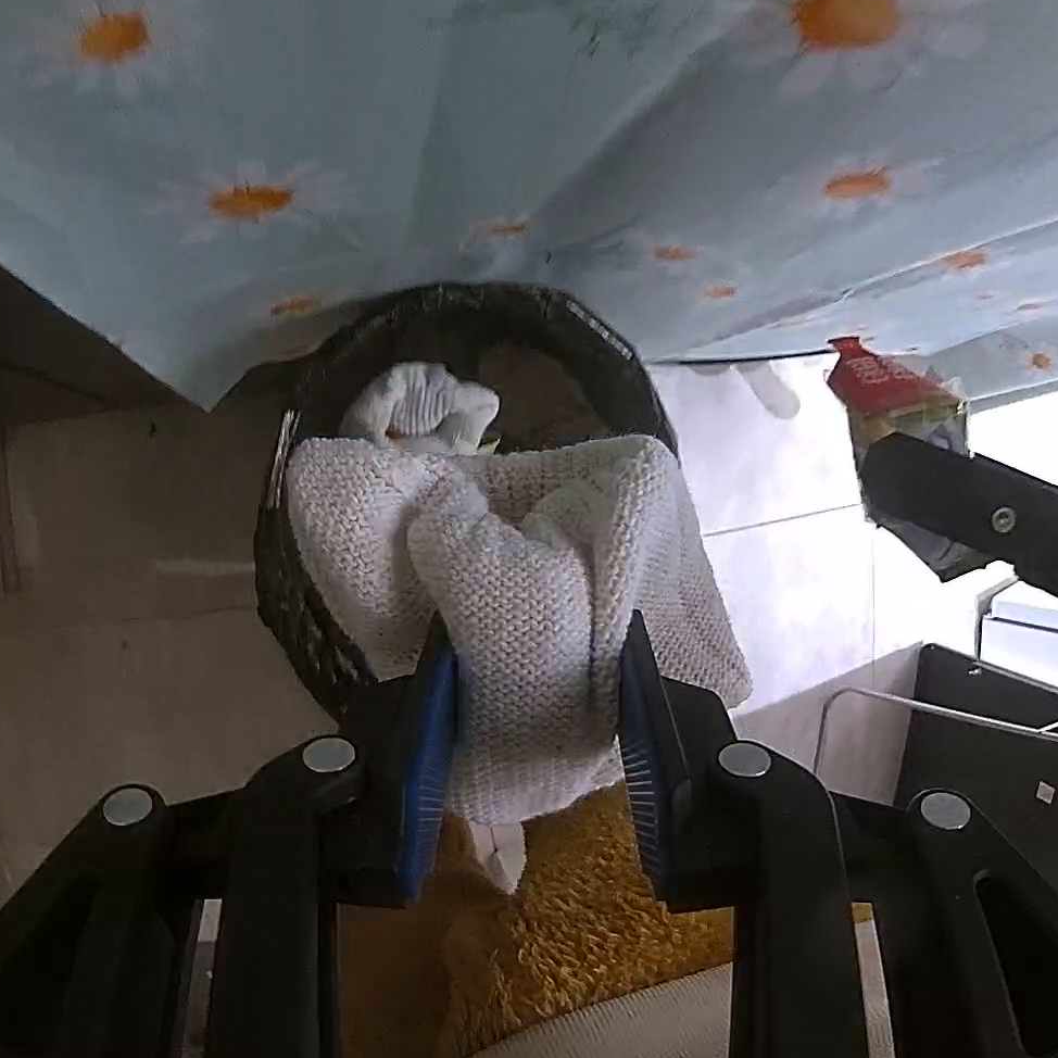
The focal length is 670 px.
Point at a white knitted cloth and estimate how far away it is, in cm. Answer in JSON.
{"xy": [536, 555], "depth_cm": 10.9}
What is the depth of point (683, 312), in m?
0.382
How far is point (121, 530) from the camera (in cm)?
73.2
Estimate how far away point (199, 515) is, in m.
0.768
